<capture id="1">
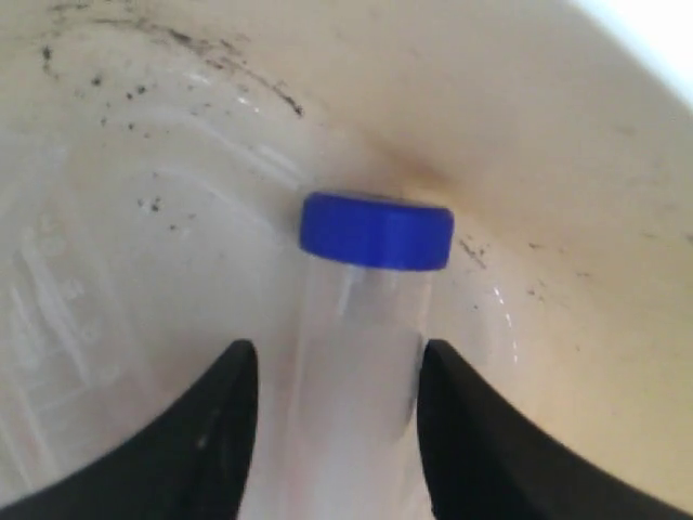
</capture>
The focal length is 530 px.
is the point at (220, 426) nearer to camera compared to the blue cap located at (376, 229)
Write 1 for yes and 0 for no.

1

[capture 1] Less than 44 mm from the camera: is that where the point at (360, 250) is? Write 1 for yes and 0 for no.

0

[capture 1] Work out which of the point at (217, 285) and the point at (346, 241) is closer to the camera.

point at (346, 241)

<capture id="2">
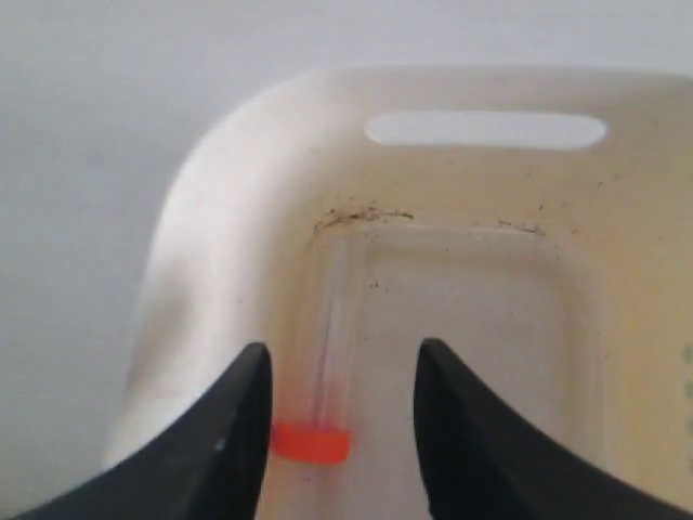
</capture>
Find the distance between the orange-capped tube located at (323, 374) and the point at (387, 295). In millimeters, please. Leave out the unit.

50

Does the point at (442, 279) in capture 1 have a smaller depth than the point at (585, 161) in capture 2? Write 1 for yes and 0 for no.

1

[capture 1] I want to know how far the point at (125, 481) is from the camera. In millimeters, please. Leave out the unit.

65

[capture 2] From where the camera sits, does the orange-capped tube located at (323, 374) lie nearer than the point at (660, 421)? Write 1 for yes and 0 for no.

0

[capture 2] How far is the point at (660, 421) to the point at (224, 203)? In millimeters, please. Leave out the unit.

189

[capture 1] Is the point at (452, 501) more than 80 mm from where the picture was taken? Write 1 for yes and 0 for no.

1

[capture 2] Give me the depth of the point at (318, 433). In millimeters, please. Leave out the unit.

246

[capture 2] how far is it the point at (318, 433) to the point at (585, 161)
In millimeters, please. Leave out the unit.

162

